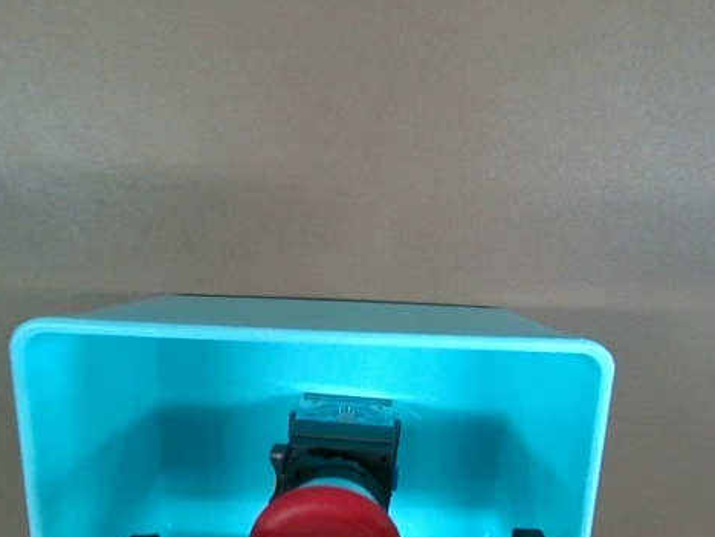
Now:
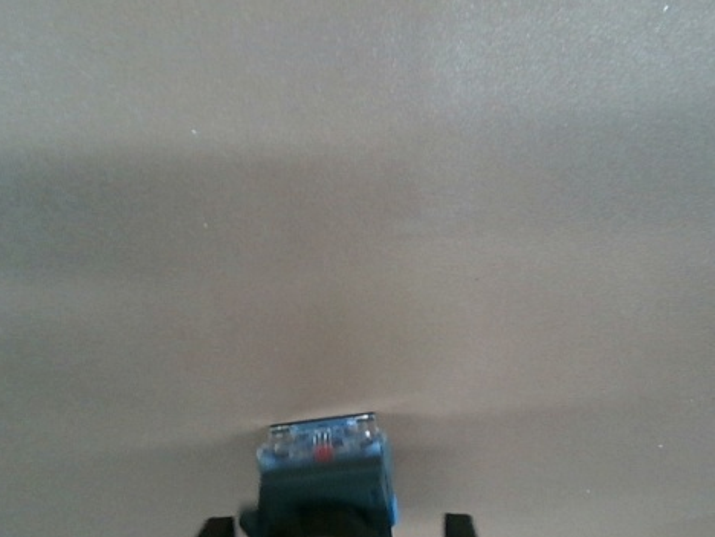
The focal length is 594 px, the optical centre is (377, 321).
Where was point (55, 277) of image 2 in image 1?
out of view
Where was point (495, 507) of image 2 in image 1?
out of view
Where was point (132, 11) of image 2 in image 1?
out of view
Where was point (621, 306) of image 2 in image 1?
out of view
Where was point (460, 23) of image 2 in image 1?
out of view
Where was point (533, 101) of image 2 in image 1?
out of view
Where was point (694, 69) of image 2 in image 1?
out of view
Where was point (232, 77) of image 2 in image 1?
out of view
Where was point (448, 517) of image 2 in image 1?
on the gripper
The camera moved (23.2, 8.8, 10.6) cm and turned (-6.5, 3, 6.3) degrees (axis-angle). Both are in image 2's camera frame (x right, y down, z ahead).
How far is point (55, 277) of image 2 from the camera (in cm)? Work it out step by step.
Match in image 1: out of view, so can't triangulate
Depth by eye ≈ 16.0 cm
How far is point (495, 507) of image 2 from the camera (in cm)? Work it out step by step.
Match in image 1: out of view, so can't triangulate
Depth by eye ≈ 20.0 cm
